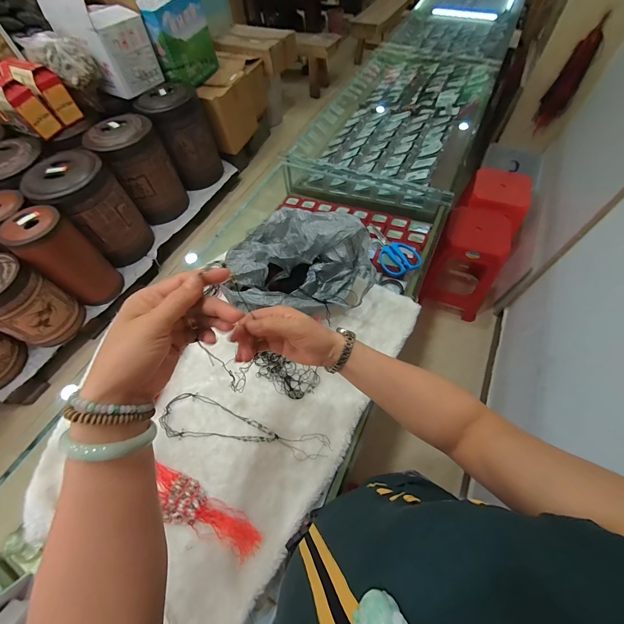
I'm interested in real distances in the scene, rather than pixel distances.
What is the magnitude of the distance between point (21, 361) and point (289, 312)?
6.036 feet

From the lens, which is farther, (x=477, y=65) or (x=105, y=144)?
(x=105, y=144)

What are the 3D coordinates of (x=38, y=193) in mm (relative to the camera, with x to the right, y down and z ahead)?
(-1290, -558, 1340)

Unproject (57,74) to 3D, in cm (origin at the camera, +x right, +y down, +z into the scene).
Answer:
(-127.8, -119.7, 143.2)

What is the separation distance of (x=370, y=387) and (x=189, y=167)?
6.687 ft

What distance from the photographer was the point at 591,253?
880 millimetres

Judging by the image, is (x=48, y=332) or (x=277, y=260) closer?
(x=277, y=260)

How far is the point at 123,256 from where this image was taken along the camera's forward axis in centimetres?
164.4

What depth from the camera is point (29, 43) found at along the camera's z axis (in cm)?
139.7

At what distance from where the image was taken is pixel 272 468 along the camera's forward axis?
19.67 inches

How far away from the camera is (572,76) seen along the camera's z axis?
1.34m

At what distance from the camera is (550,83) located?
1442 millimetres

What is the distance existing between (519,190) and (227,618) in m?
1.84

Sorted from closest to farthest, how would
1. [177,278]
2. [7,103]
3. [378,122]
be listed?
[177,278] → [378,122] → [7,103]

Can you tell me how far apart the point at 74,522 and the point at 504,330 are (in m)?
1.69

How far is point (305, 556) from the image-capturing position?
0.32 metres

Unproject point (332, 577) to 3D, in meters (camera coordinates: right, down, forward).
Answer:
(0.018, 0.230, 0.247)

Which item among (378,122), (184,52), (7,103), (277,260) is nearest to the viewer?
(277,260)

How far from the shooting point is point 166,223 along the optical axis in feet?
6.15

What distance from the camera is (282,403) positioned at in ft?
1.80

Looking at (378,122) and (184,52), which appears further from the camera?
(184,52)

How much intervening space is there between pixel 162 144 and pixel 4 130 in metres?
0.89

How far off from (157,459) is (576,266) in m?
1.32
